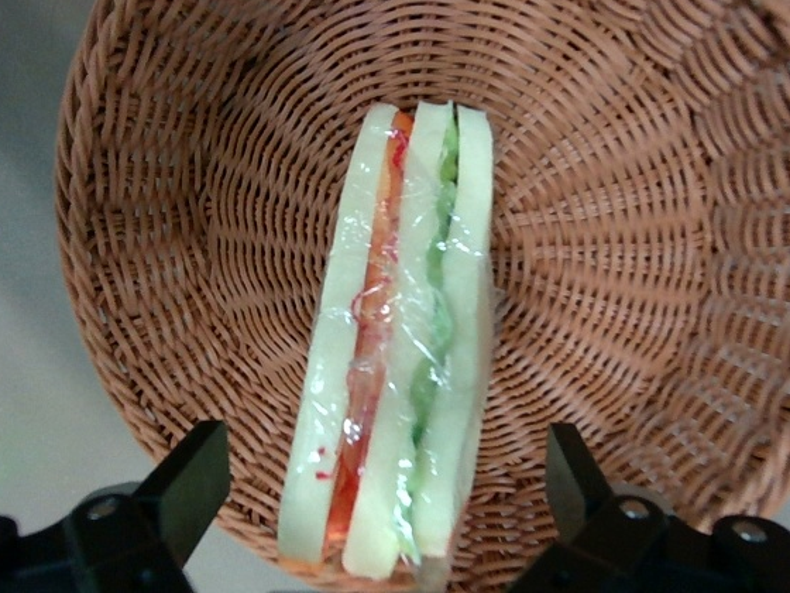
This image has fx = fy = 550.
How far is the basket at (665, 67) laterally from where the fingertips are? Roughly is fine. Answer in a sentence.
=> In the left-right direction, the basket at (665, 67) is displaced from the claw by 9 centimeters to the right.
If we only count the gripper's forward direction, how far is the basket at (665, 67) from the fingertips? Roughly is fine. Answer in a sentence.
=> In the gripper's forward direction, the gap from the tips to the basket at (665, 67) measures 5 centimeters.
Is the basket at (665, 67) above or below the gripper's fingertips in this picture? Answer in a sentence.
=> In the picture, the basket at (665, 67) is above the gripper's fingertips.
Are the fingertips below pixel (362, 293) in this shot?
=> Yes.
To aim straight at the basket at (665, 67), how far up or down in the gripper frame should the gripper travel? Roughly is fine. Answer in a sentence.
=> In the wrist view, the vertical jog that puts the tool tip in line with the basket at (665, 67) is 11 centimeters up.
